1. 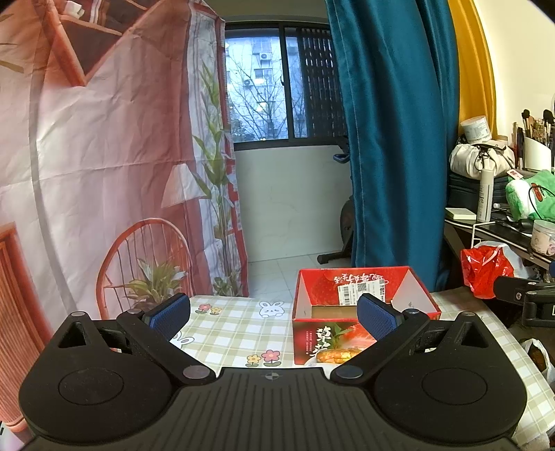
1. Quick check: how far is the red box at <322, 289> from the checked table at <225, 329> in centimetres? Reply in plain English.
Taking depth into account, the red box at <322, 289> and the checked table at <225, 329> are 27.9 cm apart.
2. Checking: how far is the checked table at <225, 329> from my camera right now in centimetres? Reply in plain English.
The estimated depth of the checked table at <225, 329> from the camera is 64.2 cm.
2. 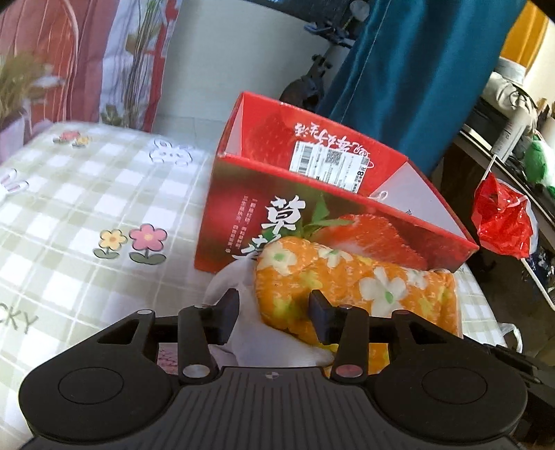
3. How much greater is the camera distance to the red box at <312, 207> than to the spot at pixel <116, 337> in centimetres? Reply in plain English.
The front-to-back separation from the spot at pixel <116, 337> back to the red box at <312, 207> is 12.5 cm.
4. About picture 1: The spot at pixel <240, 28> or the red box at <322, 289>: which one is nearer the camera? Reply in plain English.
Looking at the spot at pixel <240, 28> and the red box at <322, 289>, what sits nearer the lens is the red box at <322, 289>.
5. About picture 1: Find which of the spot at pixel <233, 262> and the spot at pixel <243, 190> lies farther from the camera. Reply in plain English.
Of the pair the spot at pixel <233, 262> and the spot at pixel <243, 190>, the one farther out is the spot at pixel <243, 190>.
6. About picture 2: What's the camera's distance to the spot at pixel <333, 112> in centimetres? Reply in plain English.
The distance between the camera and the spot at pixel <333, 112> comes out to 43.0 cm.
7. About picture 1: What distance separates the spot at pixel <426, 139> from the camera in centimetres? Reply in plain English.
The camera sees the spot at pixel <426, 139> at a depth of 55.1 cm.
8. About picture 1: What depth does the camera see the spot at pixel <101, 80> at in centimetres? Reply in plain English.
The range from the camera to the spot at pixel <101, 80> is 39.7 cm.
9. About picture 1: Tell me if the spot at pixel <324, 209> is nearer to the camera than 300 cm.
Yes
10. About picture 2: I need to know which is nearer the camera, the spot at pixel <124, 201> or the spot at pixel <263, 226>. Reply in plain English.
Of the spot at pixel <263, 226> and the spot at pixel <124, 201>, the one nearer the lens is the spot at pixel <263, 226>.
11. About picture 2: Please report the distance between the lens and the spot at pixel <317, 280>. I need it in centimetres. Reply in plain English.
The spot at pixel <317, 280> sits 17.0 cm from the camera.
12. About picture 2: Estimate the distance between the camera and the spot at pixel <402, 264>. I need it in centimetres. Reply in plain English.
Looking through the camera, the spot at pixel <402, 264> is about 24.8 cm away.
